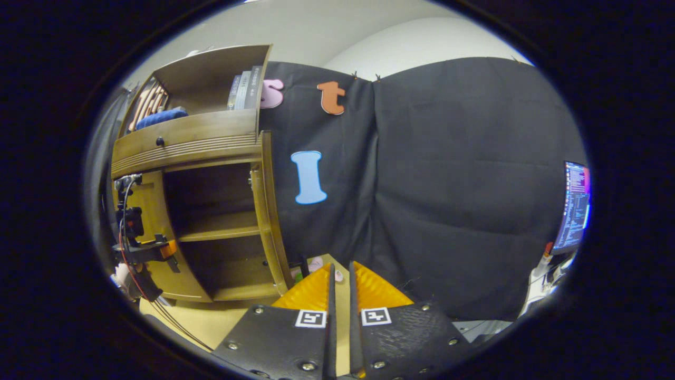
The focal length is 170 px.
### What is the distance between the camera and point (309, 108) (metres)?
0.848

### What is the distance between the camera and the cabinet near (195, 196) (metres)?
0.558

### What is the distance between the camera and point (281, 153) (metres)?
0.807

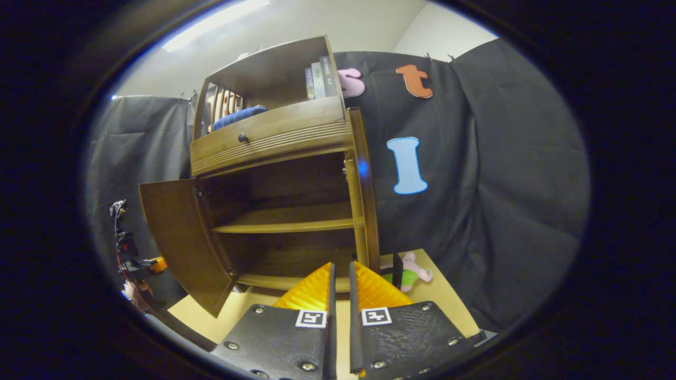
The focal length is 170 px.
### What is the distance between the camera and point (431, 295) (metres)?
0.419

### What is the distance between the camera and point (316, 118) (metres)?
0.376

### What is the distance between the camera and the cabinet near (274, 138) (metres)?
0.389

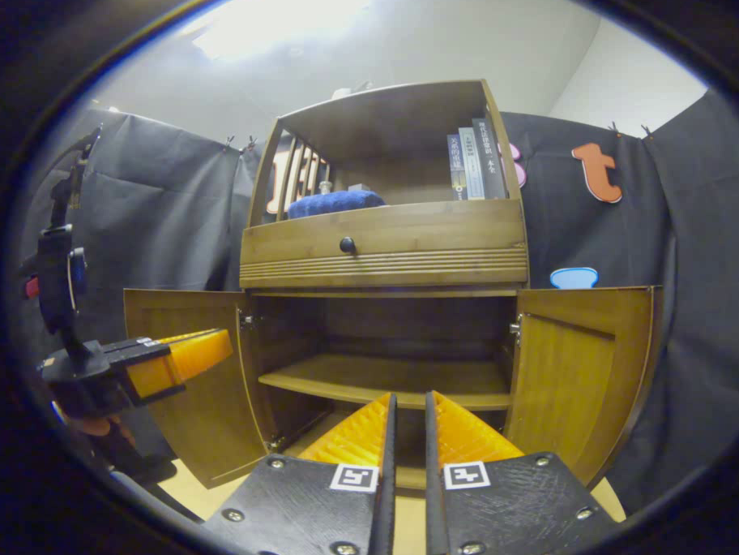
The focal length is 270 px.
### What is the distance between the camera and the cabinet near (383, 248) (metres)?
0.400

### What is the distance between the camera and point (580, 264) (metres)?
0.609

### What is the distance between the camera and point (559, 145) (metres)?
0.657

